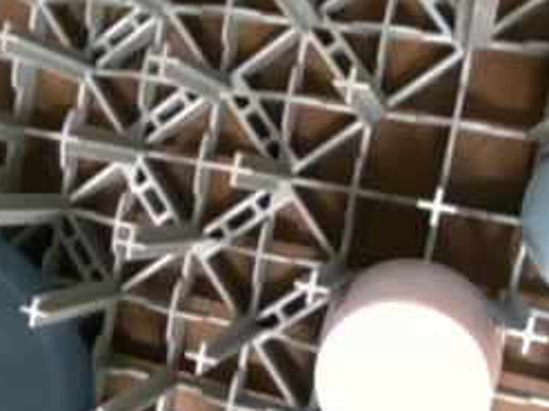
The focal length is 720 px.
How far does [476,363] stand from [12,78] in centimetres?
28.6

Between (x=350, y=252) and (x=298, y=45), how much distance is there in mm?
102

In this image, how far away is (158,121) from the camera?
365 millimetres

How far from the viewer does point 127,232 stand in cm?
36.5

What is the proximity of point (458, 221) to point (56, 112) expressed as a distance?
21.8 centimetres

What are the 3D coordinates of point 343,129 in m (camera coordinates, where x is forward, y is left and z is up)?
(0.345, -0.031, 0.035)

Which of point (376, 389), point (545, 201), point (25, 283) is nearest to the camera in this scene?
point (376, 389)

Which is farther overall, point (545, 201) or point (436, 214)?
point (436, 214)

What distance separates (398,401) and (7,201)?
193mm

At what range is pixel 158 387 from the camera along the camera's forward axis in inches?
13.53

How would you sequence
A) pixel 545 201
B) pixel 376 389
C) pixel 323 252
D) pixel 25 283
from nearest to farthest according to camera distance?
pixel 376 389 → pixel 545 201 → pixel 25 283 → pixel 323 252

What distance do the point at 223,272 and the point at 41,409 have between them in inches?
4.53

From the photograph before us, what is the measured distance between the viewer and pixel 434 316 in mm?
247

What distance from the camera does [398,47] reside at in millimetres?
342

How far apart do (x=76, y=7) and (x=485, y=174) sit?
0.743 feet

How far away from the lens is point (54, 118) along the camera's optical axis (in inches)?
15.37

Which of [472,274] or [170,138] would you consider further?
[170,138]

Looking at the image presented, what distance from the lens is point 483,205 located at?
0.339 metres

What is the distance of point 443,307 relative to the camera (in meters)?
0.253

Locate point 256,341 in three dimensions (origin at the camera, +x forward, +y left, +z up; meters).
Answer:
(0.351, 0.009, -0.066)

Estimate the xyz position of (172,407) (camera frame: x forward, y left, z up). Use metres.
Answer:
(0.376, 0.055, -0.107)

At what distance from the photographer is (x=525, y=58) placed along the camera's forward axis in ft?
1.091

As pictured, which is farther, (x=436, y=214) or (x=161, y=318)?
(x=161, y=318)
